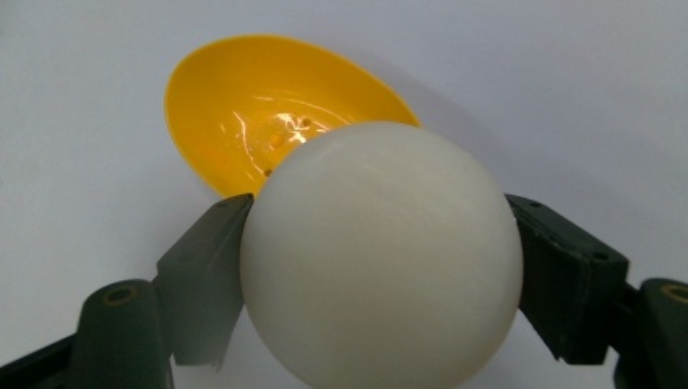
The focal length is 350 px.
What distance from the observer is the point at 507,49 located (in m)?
0.199

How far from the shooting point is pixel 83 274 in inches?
7.98

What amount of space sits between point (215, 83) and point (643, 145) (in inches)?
8.37

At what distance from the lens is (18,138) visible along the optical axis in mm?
237

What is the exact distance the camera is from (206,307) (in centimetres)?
6.7

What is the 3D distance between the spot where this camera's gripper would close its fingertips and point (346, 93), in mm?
81

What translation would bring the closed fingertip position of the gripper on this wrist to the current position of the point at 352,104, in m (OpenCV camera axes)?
(-0.004, -0.050, 0.060)

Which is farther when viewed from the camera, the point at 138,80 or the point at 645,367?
the point at 138,80

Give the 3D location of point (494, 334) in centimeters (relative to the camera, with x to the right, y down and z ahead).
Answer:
(3.2, 3.0, 7.5)

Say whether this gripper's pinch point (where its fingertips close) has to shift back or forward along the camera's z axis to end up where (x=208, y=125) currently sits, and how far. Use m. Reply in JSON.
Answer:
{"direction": "forward", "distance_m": 0.056}

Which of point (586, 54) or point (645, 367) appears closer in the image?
point (645, 367)

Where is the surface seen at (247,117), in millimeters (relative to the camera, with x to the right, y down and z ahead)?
(-48, -38, 177)

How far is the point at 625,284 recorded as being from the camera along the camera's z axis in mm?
66

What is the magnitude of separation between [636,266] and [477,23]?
152 millimetres

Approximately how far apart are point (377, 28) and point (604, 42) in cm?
12.6

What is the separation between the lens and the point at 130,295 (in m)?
0.063

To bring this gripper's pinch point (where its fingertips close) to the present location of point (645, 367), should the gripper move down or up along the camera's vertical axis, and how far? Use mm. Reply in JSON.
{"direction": "down", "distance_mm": 23}

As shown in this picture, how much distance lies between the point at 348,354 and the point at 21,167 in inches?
10.55

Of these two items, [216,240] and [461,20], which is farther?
[461,20]

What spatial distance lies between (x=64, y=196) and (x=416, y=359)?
24.2 cm

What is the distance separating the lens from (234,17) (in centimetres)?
23.7

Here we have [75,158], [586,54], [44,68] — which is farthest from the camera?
[44,68]

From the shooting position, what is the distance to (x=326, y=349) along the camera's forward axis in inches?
2.94

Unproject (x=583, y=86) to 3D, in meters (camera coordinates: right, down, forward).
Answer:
(0.128, -0.057, 0.186)

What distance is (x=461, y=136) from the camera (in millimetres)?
190

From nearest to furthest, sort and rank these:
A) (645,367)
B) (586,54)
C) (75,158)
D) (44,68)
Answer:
(645,367), (586,54), (75,158), (44,68)

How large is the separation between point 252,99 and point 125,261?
0.392 ft
